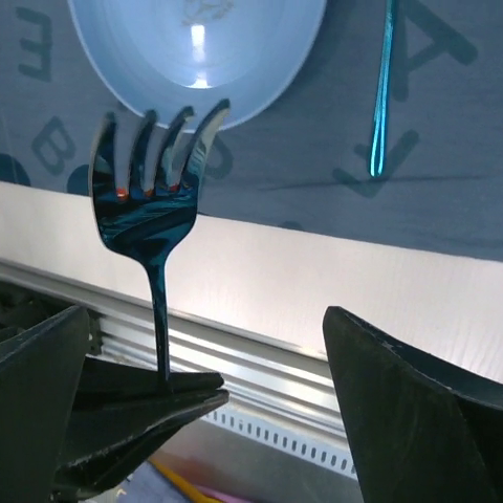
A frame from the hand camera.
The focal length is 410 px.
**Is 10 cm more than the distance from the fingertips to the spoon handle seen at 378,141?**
No

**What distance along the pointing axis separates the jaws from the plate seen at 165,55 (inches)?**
Close to 9.9 in.

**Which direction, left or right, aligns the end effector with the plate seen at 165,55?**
It's left for the plate seen at 165,55.

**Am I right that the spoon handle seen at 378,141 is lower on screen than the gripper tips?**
No.

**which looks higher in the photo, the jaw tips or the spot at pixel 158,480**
The jaw tips are higher in the photo.

